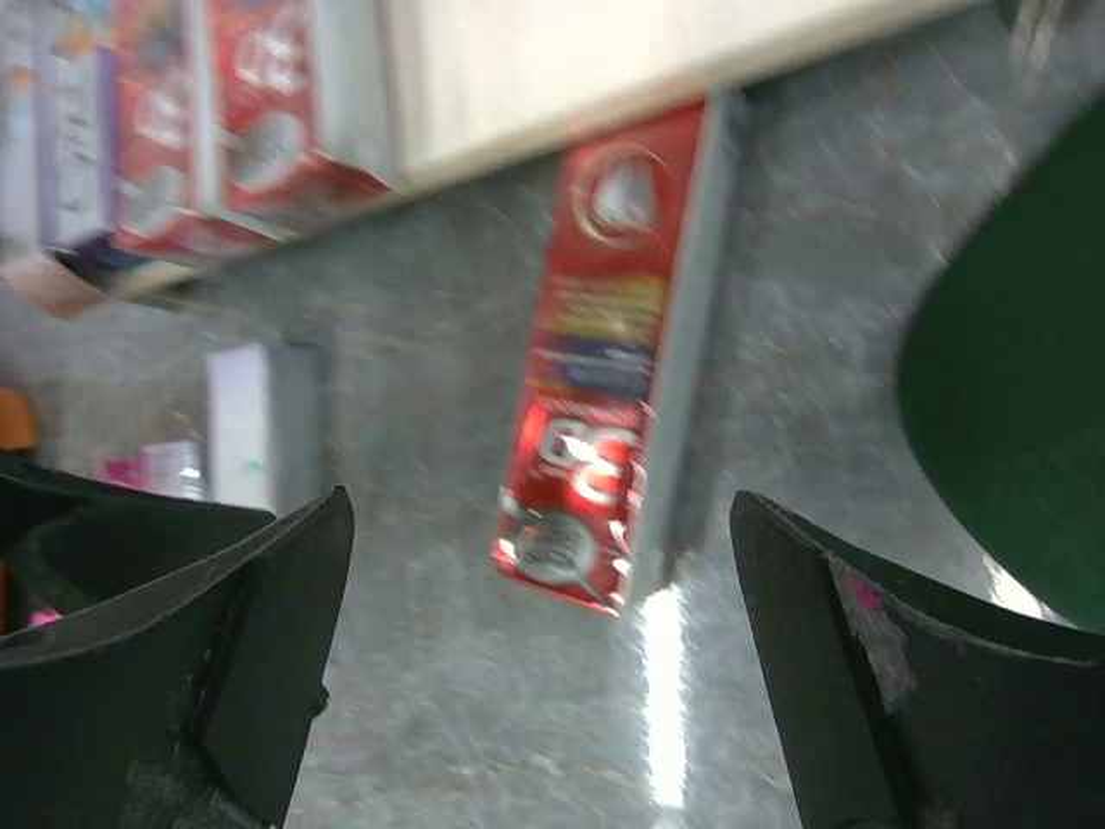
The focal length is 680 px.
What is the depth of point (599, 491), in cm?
24.1
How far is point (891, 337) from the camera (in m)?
0.232
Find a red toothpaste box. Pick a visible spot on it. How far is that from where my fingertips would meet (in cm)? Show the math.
Where the fingertips would meet: pixel (540, 510), depth ≈ 14.9 cm
Red toothpaste box: pixel (639, 234), depth ≈ 23.5 cm
Forward = object depth - fingertip depth = 23.5 - 14.9 = 8.6 cm
Right of the fingertips ≈ 3.3 cm
Down from the fingertips ≈ -8.4 cm
Distance = √(forward² + right² + down²) = √(8.6² + 3.3² + (-8.4)²) = 12.5 cm
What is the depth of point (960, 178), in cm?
22.4
